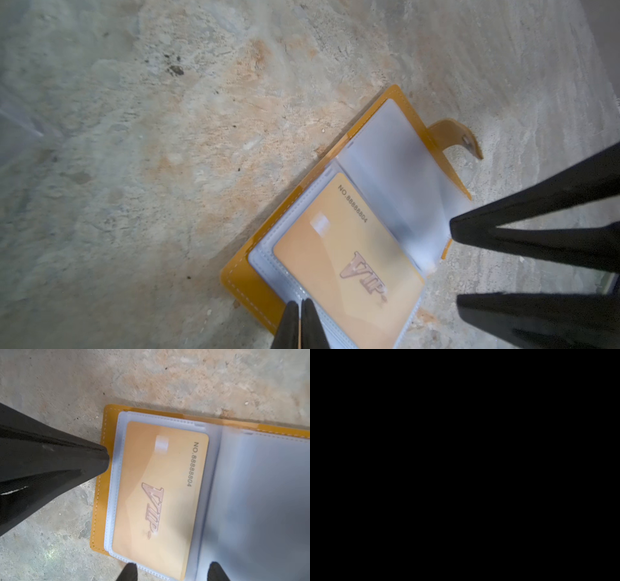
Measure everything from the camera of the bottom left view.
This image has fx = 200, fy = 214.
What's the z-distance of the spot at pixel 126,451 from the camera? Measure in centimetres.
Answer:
13.8cm.
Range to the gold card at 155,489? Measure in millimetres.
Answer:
130mm.
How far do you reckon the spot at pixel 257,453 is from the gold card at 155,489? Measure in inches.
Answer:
2.5in.
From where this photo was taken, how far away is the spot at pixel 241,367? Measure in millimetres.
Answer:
114mm.
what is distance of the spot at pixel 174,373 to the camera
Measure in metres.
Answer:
0.131m.
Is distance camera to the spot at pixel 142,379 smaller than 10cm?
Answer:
No.
